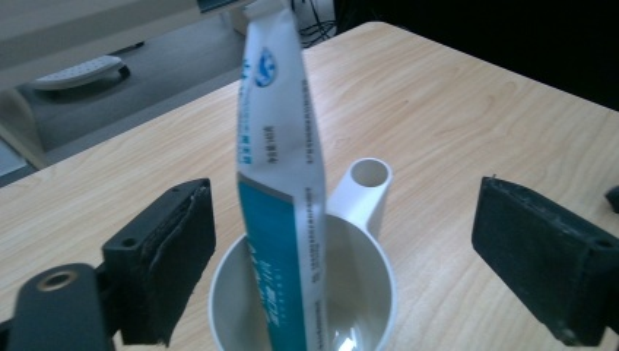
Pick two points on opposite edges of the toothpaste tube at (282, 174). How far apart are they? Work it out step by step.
Real span ≈ 3.4 cm
Endpoints: (238, 177), (324, 173)
Apparent span = √((324 - 238)² + (177 - 173)²) = 86 px
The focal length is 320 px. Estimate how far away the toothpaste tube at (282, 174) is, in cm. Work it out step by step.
Depth = focal length · real span / apparent span = 320 · 3.4 / 86 = 12.7 cm
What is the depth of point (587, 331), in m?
0.064
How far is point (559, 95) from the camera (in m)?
0.346
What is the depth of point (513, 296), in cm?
21.2
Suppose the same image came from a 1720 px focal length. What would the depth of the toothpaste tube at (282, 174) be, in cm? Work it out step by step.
Depth = focal length · real span / apparent span = 1720 · 3.4 / 86 = 68.0 cm
